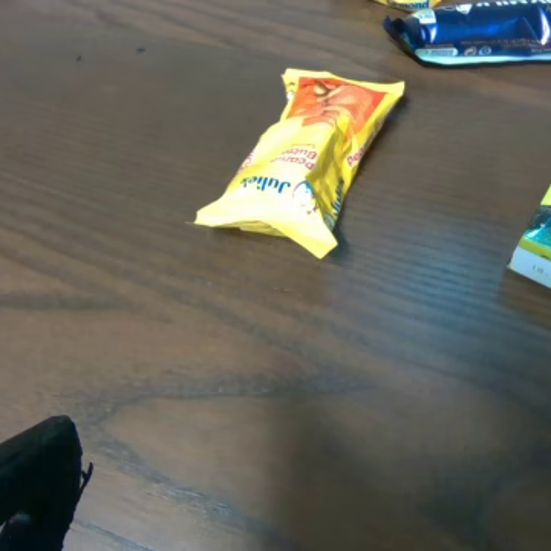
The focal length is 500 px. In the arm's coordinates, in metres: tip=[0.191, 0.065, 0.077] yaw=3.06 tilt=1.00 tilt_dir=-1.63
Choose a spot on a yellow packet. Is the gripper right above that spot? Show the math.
Yellow packet: pixel (280, 199)
Going straight down, the gripper lands at: (319, 515)
Offset right in the image ≈ -0.015 m
Offset up in the image ≈ 0.114 m
Image right, in the arm's axes = (cos(yaw), sin(yaw)) = (cos(3.06), sin(3.06)) = (-0.997, 0.082)
Image up, in the arm's axes = (-sin(yaw), cos(yaw)) = (-0.082, -0.997)
Move = offset right × image right + offset up × image up = -0.015 × (-0.997, 0.082) + 0.114 × (-0.082, -0.997) = (0.006, -0.115) m
New position = tip + move = (0.191, 0.065) + (0.006, -0.115) = (0.197, -0.050) m
Distance to move = √(0.006² + (-0.115)²) = 0.115 m
Lined up (within 0.02 m)? 0.115 ≥ 0.02, so no
